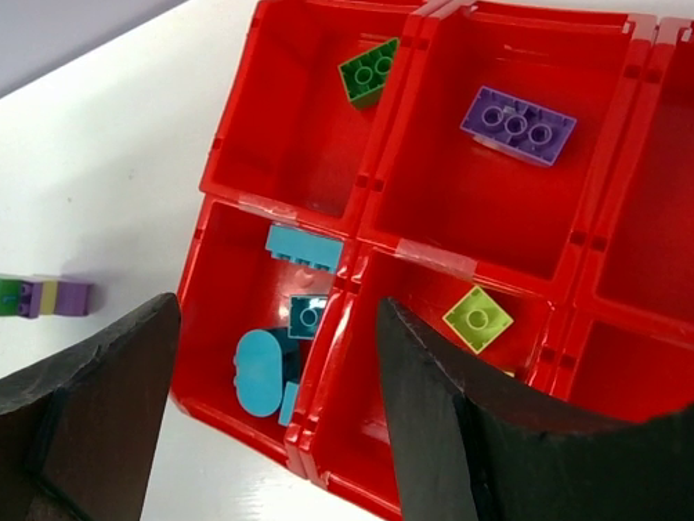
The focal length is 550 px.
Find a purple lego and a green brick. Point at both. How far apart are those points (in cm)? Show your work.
Purple lego: at (521, 129), depth ~ 35.0 cm
Green brick: at (479, 319), depth ~ 34.7 cm
Gap in the image plane ~ 12.6 cm
Depth gap = 35.0 - 34.7 = 0.3 cm
Total distance = sqrt(gap in the image plane**2 + depth gap**2) = sqrt(12.6**2 + 0.3**2) = 12.6 cm
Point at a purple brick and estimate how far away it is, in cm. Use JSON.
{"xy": [72, 299], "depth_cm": 49.2}
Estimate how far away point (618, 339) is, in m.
0.328
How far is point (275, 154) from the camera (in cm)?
42.2
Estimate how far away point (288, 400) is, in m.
0.383
